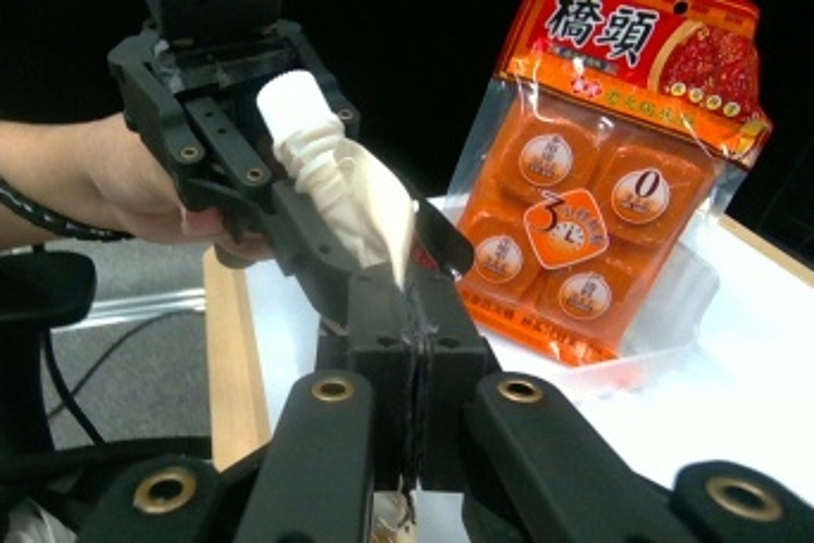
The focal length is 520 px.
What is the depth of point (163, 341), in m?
1.348
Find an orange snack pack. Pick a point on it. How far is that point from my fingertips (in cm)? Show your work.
Where the fingertips would meet: pixel (384, 315), depth ≈ 11.2 cm
Orange snack pack: pixel (620, 132), depth ≈ 35.1 cm
Ahead = object depth - fingertip depth = 35.1 - 11.2 = 23.9 cm
Right of the fingertips ≈ 17.9 cm
Down from the fingertips ≈ -11.1 cm
Distance = sqrt(ahead^2 + right^2 + down^2) = sqrt(23.9^2 + 17.9^2 + (-11.1)^2) = 31.9 cm
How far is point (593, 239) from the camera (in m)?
0.369
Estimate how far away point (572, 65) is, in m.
0.356
